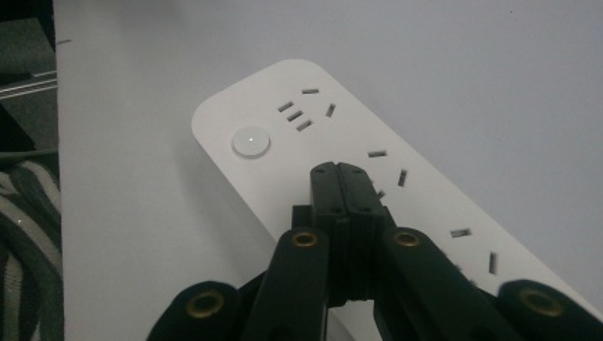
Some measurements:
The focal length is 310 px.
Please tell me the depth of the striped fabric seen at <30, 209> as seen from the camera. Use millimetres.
About 205 mm
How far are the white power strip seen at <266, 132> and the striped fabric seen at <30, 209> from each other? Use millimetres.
About 188 mm
